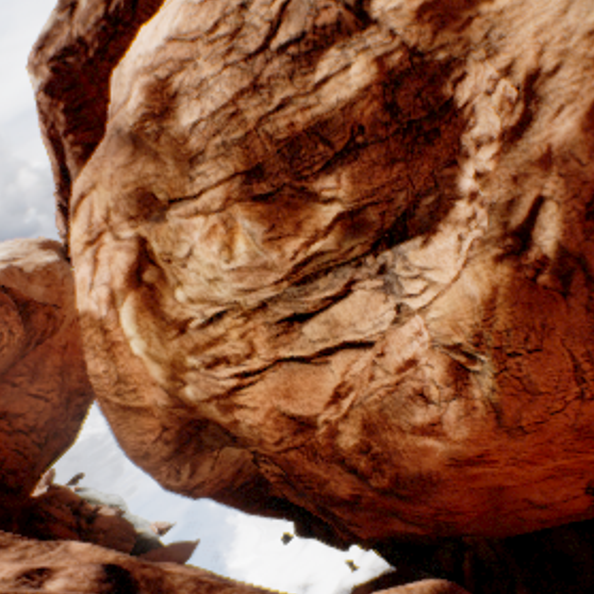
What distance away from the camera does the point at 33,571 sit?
17.7 feet

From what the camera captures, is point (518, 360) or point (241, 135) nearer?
point (518, 360)

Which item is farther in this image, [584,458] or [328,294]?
[328,294]

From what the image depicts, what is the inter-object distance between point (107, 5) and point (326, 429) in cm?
3591

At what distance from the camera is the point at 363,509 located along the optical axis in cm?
2256

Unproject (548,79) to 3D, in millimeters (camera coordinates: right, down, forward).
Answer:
(6703, -5673, 19374)

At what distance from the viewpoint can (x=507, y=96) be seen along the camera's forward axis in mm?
19805

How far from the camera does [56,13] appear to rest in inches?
1873

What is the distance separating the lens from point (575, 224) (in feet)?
61.9

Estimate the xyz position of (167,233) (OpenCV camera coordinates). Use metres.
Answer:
(-4.51, -2.08, 23.81)

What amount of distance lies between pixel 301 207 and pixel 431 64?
18.3 ft

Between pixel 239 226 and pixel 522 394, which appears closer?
pixel 522 394

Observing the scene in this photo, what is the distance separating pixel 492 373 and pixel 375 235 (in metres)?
5.71

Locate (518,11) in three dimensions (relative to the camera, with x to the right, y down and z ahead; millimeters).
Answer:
(6469, -8212, 21456)

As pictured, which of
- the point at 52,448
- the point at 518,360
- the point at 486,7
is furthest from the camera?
the point at 52,448

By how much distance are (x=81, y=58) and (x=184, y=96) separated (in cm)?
2493

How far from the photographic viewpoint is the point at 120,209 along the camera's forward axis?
24.5m

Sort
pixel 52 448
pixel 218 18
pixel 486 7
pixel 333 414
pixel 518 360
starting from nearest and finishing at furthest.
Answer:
1. pixel 518 360
2. pixel 333 414
3. pixel 486 7
4. pixel 218 18
5. pixel 52 448

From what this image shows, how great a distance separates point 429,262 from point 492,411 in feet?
15.0

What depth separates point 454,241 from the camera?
19.9 metres

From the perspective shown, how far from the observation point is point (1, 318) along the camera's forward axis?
36.7 meters

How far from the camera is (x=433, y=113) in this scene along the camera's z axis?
20966mm

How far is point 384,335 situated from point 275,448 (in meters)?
5.41
